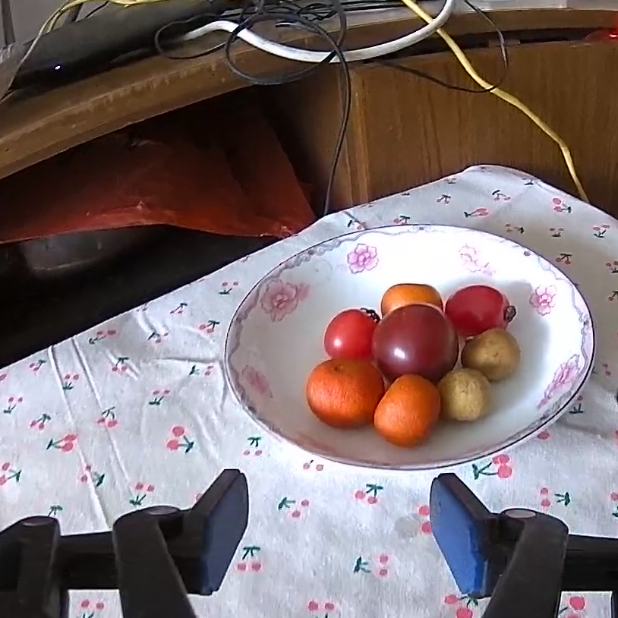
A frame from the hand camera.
Q1. If I add a logo on one half, which half keeps it off the dark red tomato at x=415, y=337, left or right?
A) right
B) left
A1. B) left

Q2. Which side should I shove the dark red tomato at x=415, y=337 from, left or right, so it slides out of the frame across the more distant side edge?
A) left
B) right
A2. B) right

Q3. If you could just squeeze the white flowered plate at x=276, y=330 through an opening, would the dark red tomato at x=415, y=337 make it through that same opening?
A) yes
B) no
A3. A) yes

